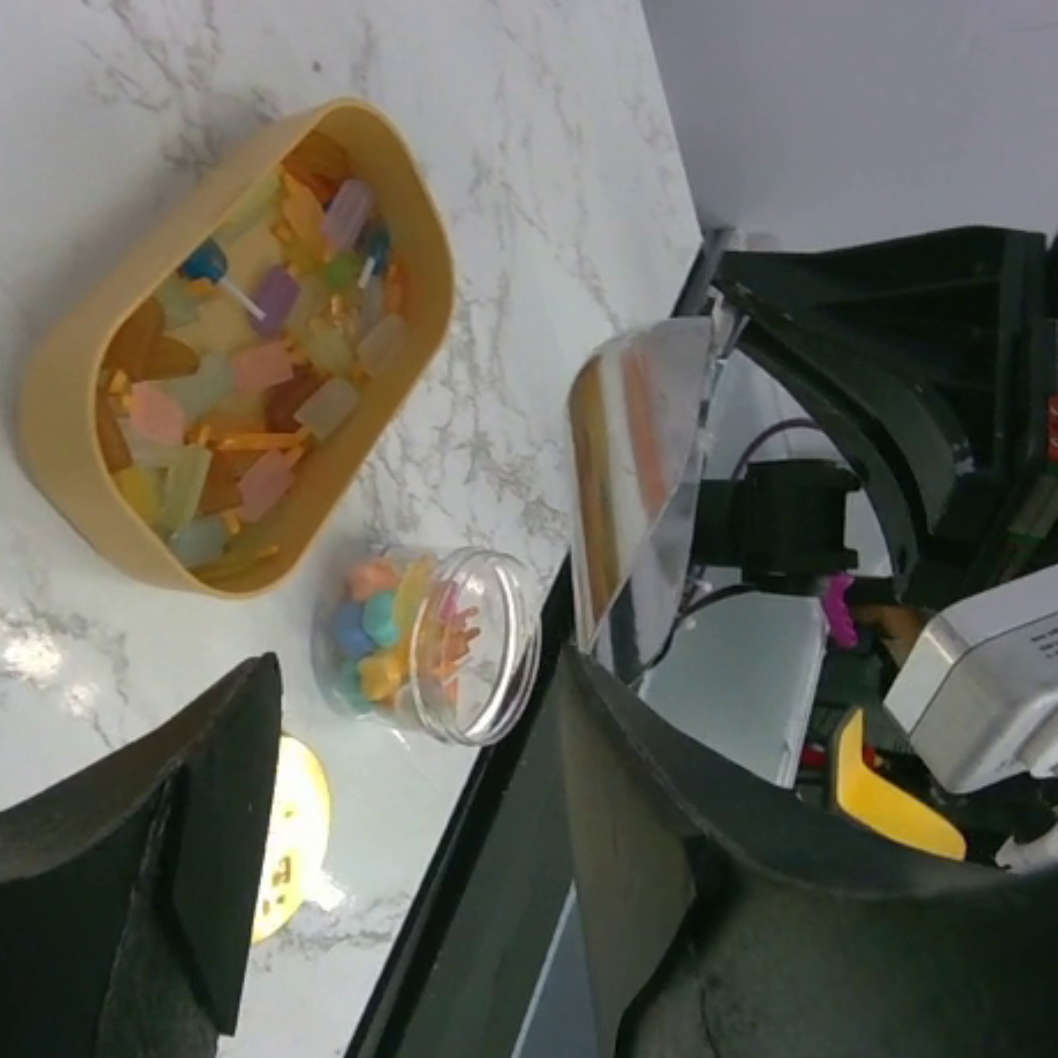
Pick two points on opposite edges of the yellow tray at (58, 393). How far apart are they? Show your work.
Actual span ~ 10.7 cm
Edges: (145, 237), (365, 457)
Span in the image = sqrt((365 - 145)**2 + (457 - 237)**2) = 311 px
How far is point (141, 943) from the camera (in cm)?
7.7
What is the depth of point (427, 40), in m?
0.42
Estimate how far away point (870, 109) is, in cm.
67.0
